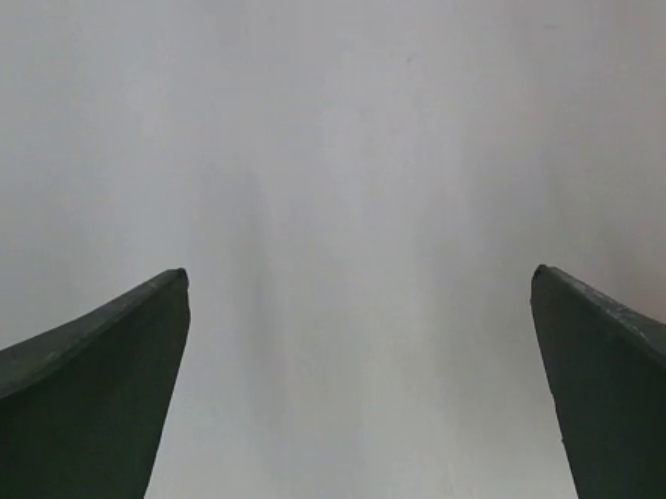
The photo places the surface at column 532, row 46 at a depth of 418 millimetres.
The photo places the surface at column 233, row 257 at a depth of 413 millimetres.
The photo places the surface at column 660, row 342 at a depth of 95 millimetres.
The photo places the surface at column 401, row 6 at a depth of 438 millimetres.
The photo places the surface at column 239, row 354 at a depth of 398 millimetres.
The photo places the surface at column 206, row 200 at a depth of 425 millimetres.
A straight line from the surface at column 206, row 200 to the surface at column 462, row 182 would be 181 millimetres long.
